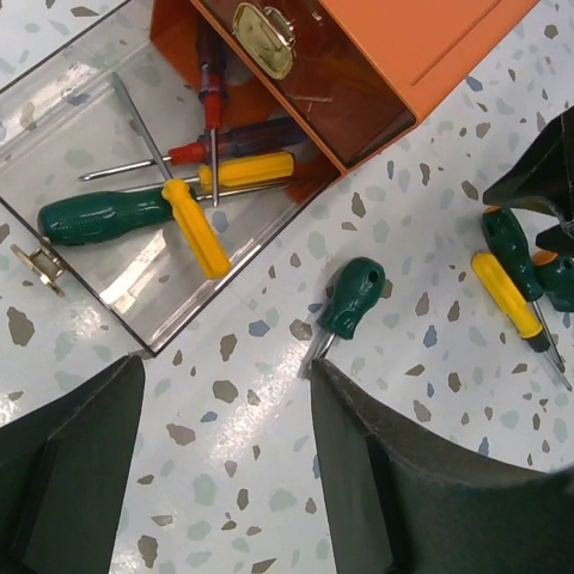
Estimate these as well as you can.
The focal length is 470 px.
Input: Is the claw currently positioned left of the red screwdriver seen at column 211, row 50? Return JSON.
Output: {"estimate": false}
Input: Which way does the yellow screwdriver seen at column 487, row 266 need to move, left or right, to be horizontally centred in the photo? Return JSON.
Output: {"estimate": "left"}
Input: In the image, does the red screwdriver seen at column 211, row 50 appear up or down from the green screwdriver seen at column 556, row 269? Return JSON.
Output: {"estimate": "up"}
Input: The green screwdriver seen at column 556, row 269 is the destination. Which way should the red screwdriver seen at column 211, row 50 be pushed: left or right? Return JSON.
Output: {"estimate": "right"}
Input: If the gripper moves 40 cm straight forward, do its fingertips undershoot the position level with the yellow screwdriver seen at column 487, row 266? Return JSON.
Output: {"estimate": false}
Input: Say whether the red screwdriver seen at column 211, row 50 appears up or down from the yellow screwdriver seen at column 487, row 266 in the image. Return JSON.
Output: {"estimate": "up"}
